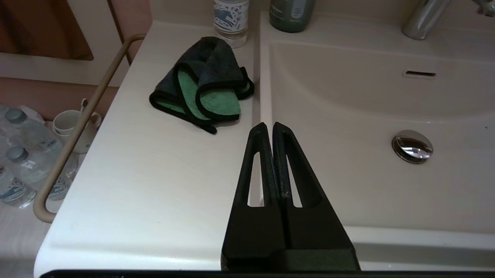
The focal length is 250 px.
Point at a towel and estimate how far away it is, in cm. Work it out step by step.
Location: (200, 91)
Edge pixels: (175, 63), (239, 115)
Apparent size = sqrt((239 - 175)^2 + (115 - 63)^2) = 82 px
Real size: about 12.7 cm
Depth = focal length * real size / apparent size = 250 * 12.7 / 82 = 38.7 cm
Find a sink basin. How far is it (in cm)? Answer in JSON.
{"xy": [358, 85], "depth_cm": 48.3}
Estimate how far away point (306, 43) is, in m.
0.446
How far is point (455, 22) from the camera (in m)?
0.516
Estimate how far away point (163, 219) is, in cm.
28.8
